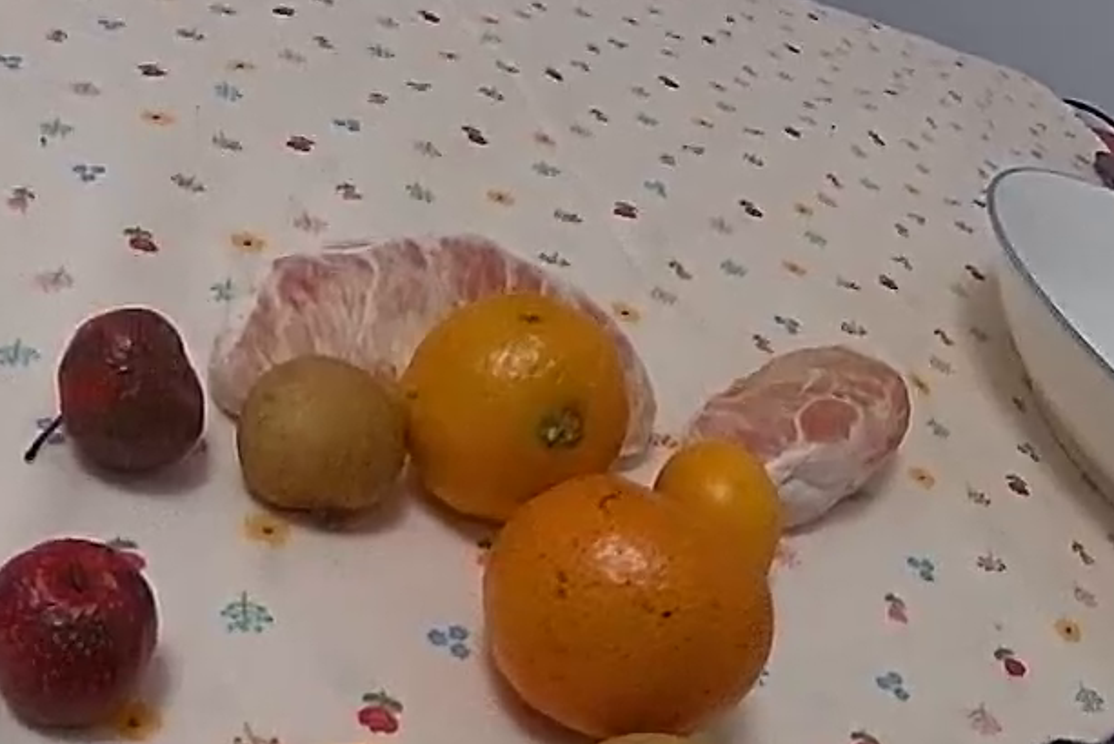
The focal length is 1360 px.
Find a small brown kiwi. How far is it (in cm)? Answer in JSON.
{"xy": [315, 422], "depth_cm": 21.6}
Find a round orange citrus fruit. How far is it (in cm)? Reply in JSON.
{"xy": [618, 619], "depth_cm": 18.7}
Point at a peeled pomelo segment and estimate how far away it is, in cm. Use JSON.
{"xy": [357, 308], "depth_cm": 25.1}
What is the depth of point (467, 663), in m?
0.213
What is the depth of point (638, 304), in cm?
31.7
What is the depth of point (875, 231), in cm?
40.3
